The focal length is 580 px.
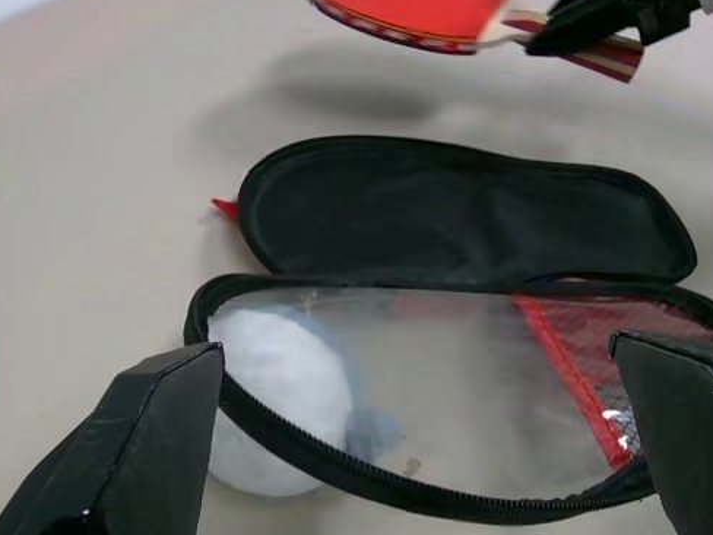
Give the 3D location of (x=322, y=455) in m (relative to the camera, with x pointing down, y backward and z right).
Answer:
(0.048, -0.145, -0.009)

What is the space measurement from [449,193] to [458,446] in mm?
170

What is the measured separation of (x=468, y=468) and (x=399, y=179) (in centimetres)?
19.2

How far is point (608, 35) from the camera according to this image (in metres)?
0.35

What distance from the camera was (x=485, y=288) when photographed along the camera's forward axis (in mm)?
283

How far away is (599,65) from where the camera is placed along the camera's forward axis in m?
0.37

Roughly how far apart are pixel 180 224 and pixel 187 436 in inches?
10.15

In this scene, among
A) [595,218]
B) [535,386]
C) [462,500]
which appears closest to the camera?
[462,500]

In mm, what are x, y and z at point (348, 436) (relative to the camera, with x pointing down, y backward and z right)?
(60, -202, -3)

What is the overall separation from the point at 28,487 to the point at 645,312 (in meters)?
0.27

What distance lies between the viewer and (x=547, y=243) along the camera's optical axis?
315 millimetres

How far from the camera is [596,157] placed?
393 millimetres

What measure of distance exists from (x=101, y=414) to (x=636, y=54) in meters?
0.39

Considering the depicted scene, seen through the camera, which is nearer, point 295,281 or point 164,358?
point 164,358

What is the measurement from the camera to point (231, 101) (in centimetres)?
43.7

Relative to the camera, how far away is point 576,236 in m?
0.32

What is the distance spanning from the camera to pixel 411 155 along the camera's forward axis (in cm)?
36.9

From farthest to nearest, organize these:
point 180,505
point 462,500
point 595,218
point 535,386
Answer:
point 595,218 > point 535,386 > point 462,500 > point 180,505

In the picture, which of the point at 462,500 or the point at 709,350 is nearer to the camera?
the point at 709,350

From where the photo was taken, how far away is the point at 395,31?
34.9 cm

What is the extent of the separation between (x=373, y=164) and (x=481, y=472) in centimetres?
21.0

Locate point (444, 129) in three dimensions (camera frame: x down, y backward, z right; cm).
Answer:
(-9.9, -41.9, 6.3)

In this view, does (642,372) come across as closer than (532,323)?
Yes
